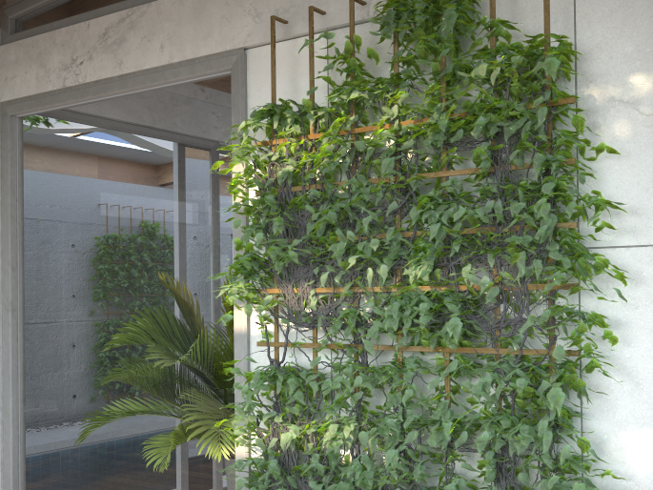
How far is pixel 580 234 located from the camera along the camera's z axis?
9.36ft

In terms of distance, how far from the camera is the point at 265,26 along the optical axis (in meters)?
3.79

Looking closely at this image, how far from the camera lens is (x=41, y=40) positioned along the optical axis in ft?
15.4

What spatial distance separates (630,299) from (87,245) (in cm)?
287

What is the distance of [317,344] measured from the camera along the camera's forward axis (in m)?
3.23

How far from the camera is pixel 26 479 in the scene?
186 inches

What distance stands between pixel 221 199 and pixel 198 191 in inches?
6.1

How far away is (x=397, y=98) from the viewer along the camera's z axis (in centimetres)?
327

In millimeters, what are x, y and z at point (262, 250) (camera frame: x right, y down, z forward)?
(-268, 23, 3558)

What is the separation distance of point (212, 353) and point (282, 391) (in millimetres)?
573

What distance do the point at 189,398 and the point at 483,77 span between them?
2.11m

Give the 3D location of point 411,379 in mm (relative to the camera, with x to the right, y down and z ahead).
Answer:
(337, 536, 3333)

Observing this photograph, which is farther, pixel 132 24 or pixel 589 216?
pixel 132 24

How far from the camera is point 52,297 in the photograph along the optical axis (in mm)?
4646

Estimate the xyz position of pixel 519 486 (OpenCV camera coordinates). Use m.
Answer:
(0.67, 0.84, 2.91)

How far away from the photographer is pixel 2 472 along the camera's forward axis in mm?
4783

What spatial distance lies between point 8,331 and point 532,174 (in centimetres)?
317

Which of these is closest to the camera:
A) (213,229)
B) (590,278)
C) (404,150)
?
(590,278)

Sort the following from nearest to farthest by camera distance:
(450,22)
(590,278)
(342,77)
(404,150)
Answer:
(590,278) < (450,22) < (404,150) < (342,77)

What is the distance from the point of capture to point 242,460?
3.56 m

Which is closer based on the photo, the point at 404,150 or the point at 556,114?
the point at 556,114

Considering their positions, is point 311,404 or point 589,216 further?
point 311,404

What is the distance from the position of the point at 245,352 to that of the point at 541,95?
1.73m
